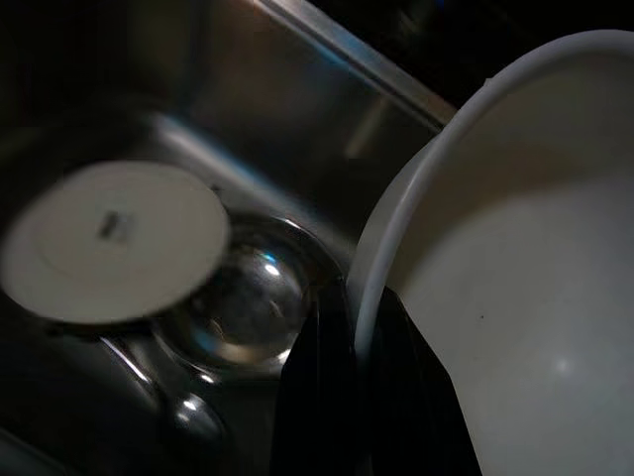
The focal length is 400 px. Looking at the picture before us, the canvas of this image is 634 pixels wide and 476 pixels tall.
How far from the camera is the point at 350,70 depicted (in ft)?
1.198

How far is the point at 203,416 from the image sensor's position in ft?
1.089

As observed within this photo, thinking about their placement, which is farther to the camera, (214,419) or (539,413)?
(214,419)

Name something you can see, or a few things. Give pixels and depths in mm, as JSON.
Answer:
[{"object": "white bowl", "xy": [515, 298], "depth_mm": 142}]

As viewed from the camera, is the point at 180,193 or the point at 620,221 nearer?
the point at 620,221

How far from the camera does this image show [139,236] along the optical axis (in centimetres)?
36.5

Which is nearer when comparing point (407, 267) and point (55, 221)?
point (407, 267)

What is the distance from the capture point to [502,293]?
0.456ft

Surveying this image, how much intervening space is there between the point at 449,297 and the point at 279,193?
1.172 ft

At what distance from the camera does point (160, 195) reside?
0.397 meters

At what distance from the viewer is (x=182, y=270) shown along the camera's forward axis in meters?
0.366

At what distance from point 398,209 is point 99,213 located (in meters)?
0.359

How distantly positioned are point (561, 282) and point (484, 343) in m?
0.036

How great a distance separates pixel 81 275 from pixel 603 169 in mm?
352

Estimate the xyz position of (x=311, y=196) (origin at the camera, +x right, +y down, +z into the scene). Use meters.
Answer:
(-0.008, -0.038, 0.467)

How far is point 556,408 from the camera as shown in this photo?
0.146 meters

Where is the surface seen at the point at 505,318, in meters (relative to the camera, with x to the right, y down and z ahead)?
(0.067, 0.032, 0.142)

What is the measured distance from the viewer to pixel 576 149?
0.123 meters
